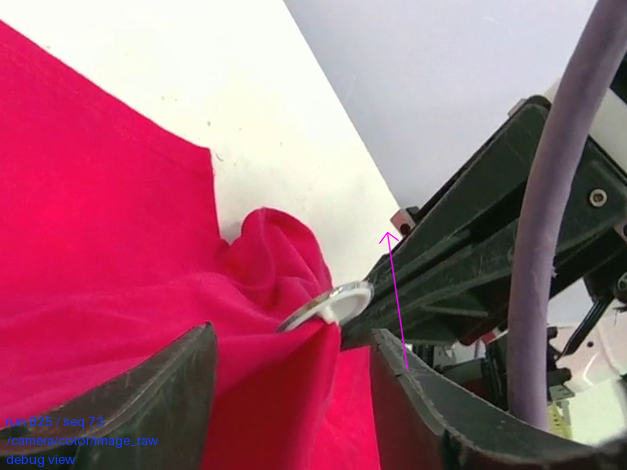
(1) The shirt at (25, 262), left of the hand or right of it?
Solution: left
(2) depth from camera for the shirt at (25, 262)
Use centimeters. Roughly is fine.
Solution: 22 centimetres
